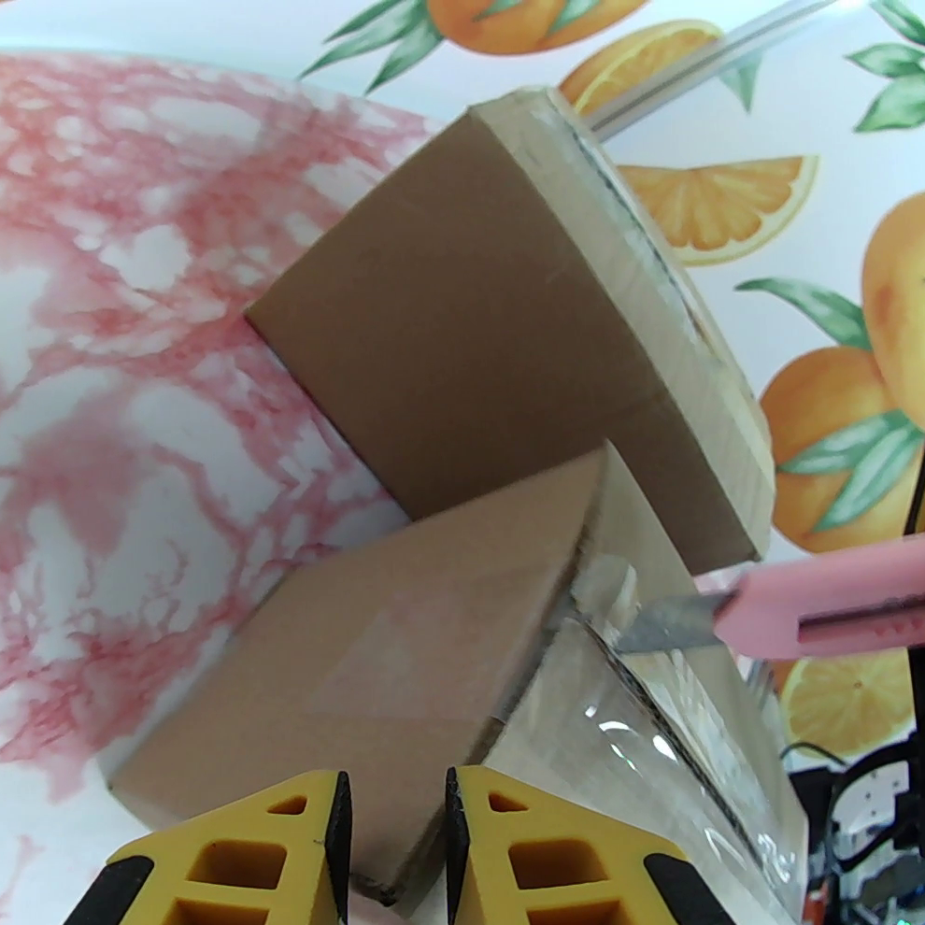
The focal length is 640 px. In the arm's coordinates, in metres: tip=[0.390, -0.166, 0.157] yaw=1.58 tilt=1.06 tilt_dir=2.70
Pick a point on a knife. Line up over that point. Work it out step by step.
Knife: pixel (840, 585)
Where the gripper would land: (106, 745)
Gap right in the picture ~ 0.057 m
Gap up in the picture ~ 0.022 m
Picture right, in the arm's axes = (cos(yaw), sin(yaw)) = (cos(1.58), sin(1.58)) = (-0.009, 1.000)
Picture up, in the arm's axes = (-sin(yaw), cos(yaw)) = (-1.000, -0.009)
Move = gap right * picture right + gap up * picture up = 0.057 * (-0.009, 1.000) + 0.022 * (-1.000, -0.009) = (-0.023, 0.057) m
New position = tip + move = (0.390, -0.166) + (-0.023, 0.057) = (0.367, -0.109) m
Distance to move = sqrt((-0.023)**2 + 0.057**2) = 0.061 m
Lined up before moving (within 0.02 m)? 0.061 >= 0.02, so no
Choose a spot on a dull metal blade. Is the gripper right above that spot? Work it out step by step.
Dull metal blade: pixel (661, 637)
Where the gripper would land: (106, 745)
Gap right in the picture ~ 0.061 m
Gap up in the picture ~ 0.023 m
Picture right, in the arm's axes = (cos(yaw), sin(yaw)) = (cos(1.58), sin(1.58)) = (-0.009, 1.000)
Picture up, in the arm's axes = (-sin(yaw), cos(yaw)) = (-1.000, -0.009)
Move = gap right * picture right + gap up * picture up = 0.061 * (-0.009, 1.000) + 0.023 * (-1.000, -0.009) = (-0.024, 0.061) m
New position = tip + move = (0.390, -0.166) + (-0.024, 0.061) = (0.366, -0.105) m
Distance to move = sqrt((-0.024)**2 + 0.061**2) = 0.066 m
Lined up (within 0.02 m)? 0.066 >= 0.02, so no
